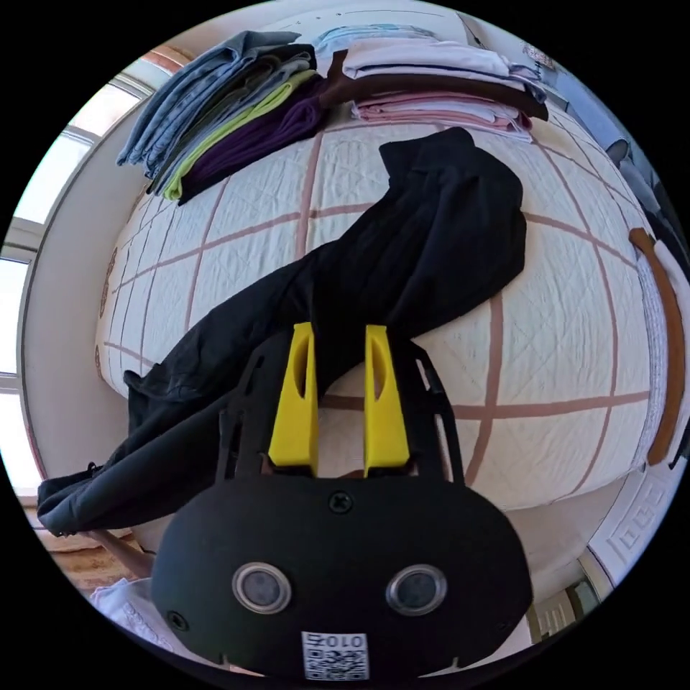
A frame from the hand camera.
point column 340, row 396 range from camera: 17 centimeters
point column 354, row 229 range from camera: 16 centimeters
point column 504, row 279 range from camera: 13 centimeters
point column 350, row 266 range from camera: 16 centimeters
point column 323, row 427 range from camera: 17 centimeters
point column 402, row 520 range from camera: 4 centimeters
